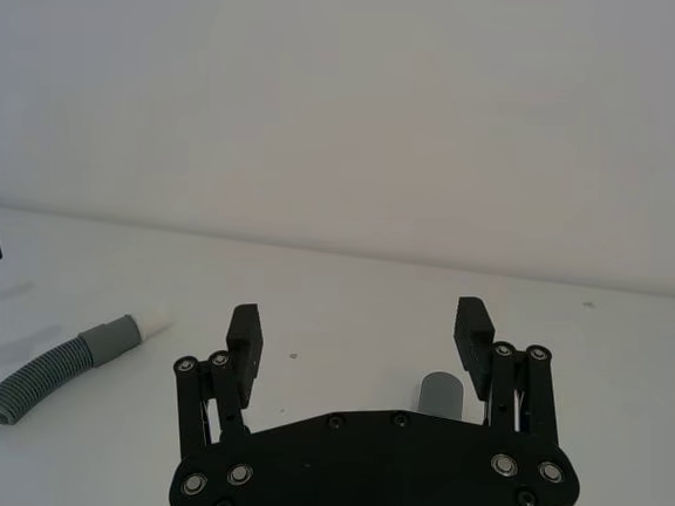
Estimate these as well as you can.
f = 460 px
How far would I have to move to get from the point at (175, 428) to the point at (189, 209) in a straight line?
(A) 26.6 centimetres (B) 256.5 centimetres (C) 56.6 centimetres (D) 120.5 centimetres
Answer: (A) 26.6 centimetres
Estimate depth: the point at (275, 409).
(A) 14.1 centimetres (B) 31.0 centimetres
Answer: (B) 31.0 centimetres
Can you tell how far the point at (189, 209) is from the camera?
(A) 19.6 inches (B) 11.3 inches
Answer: (A) 19.6 inches
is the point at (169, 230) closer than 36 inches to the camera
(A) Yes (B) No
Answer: (A) Yes
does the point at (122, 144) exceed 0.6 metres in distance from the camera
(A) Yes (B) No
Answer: (B) No
